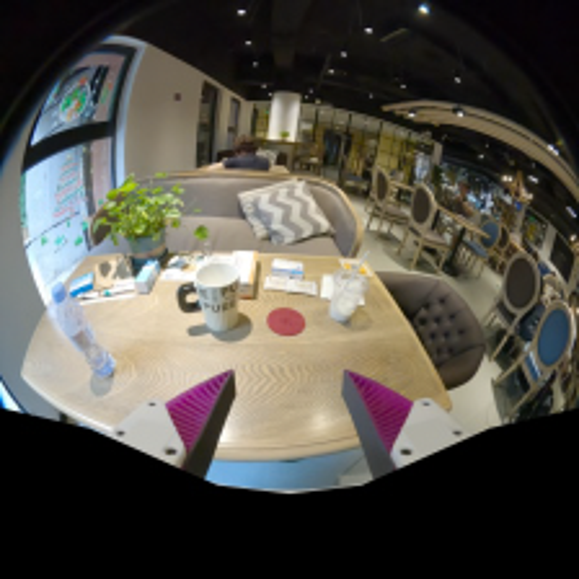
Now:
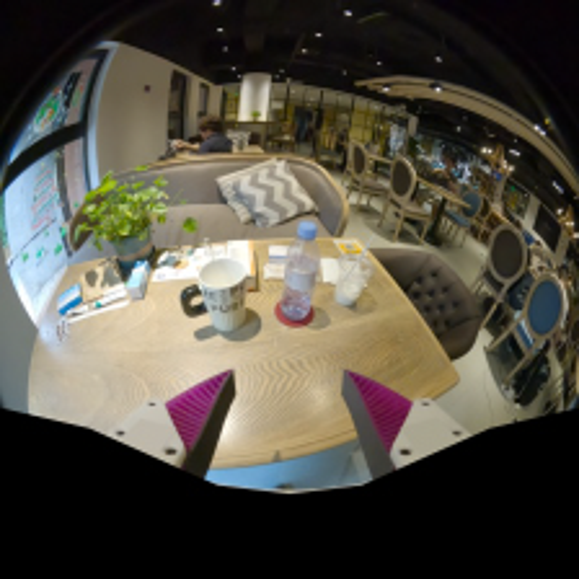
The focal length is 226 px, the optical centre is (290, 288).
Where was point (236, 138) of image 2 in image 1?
[263, 156]
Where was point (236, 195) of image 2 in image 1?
[255, 211]
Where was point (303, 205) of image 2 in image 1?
[319, 226]
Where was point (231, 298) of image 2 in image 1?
[221, 298]
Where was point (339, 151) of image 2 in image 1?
[366, 177]
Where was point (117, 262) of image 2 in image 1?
[131, 259]
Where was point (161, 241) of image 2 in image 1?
[175, 245]
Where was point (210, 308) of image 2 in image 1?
[203, 307]
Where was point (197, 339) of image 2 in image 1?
[189, 335]
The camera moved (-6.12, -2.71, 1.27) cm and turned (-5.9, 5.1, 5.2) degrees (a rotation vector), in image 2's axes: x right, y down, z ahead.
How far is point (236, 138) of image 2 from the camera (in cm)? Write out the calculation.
In image 1: (263, 156)
Lens distortion: too large to triangulate
Depth by eye: about 285.0 cm
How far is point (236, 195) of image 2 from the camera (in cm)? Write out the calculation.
In image 1: (255, 211)
Lens distortion: too large to triangulate
Depth by eye: about 128.8 cm
